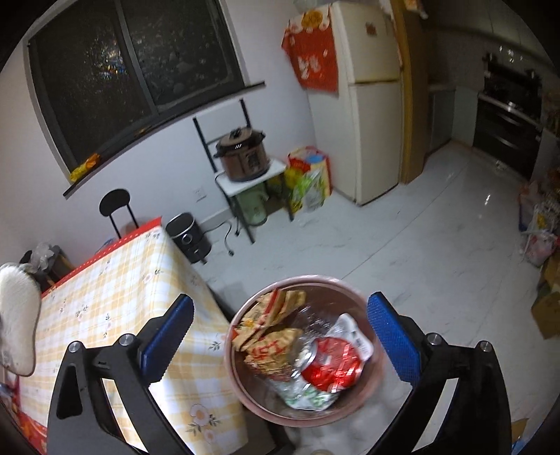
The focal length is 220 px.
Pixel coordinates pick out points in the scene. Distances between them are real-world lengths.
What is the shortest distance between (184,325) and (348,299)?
1.002ft

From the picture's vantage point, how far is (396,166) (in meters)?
1.401

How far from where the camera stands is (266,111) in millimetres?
1364

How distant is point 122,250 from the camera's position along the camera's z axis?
20.71 inches

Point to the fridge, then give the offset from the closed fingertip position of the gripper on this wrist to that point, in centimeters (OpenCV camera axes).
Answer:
(371, 102), offset (52.7, -78.1, 84.9)

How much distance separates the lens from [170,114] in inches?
44.15

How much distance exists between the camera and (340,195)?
1.612m

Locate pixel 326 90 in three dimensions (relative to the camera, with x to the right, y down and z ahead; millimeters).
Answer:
(287, -858, 1070)

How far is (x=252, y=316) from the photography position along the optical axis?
0.323 metres

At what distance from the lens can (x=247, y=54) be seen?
105.1cm

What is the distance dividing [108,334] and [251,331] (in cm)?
34.4

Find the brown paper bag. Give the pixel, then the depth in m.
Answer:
[273, 349], 0.305 m

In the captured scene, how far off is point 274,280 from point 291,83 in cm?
137.9

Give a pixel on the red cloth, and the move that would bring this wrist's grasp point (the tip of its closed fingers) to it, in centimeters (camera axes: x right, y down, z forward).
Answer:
(315, 53), offset (21.6, -109.5, 79.6)

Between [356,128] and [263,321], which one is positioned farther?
[356,128]

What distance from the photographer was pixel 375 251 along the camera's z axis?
1.190m

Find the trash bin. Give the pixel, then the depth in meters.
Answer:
(252, 403), 0.237 meters

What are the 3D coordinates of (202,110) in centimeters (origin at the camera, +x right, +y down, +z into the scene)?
(-49.0, -78.5, 116.3)

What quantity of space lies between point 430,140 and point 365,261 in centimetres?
158.0

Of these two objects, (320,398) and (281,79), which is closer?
(320,398)

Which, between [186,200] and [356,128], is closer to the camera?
[356,128]
